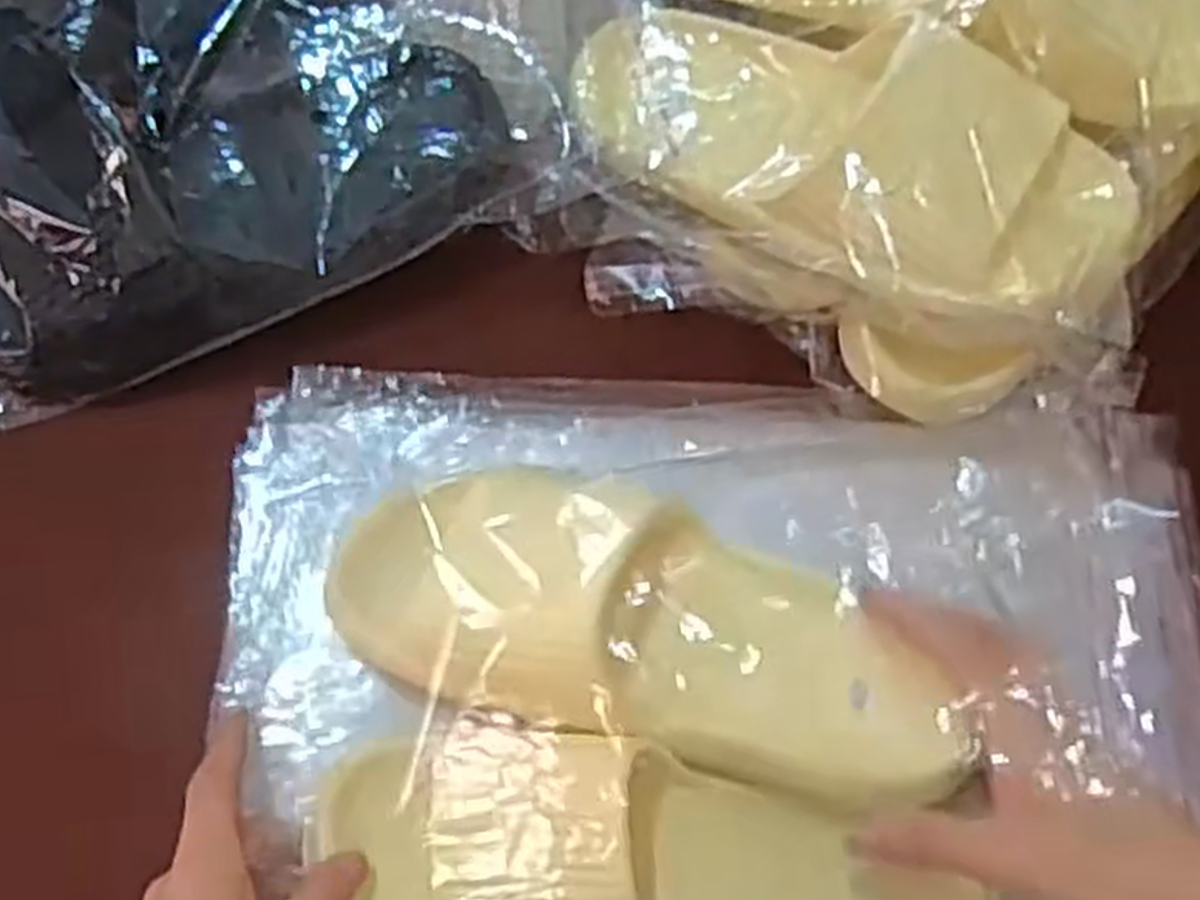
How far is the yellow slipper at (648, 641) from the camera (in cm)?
47.3
